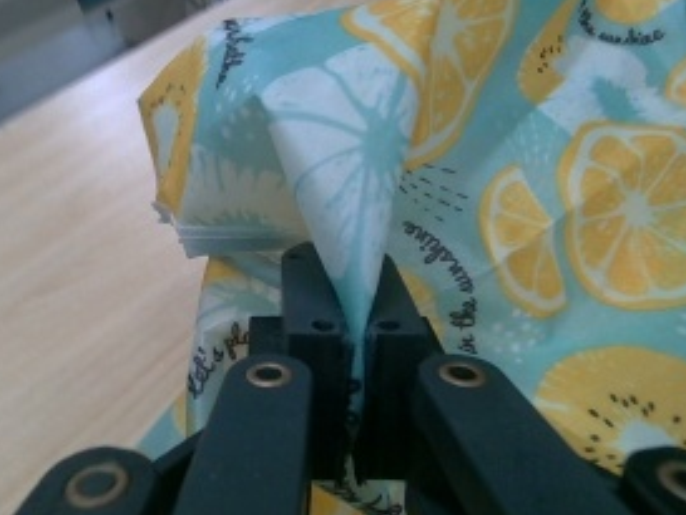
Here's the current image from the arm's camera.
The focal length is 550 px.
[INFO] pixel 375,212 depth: 9.1 cm
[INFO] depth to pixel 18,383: 26.9 cm
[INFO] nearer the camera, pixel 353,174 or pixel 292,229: Pixel 353,174
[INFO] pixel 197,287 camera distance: 30.6 cm
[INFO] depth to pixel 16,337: 29.1 cm
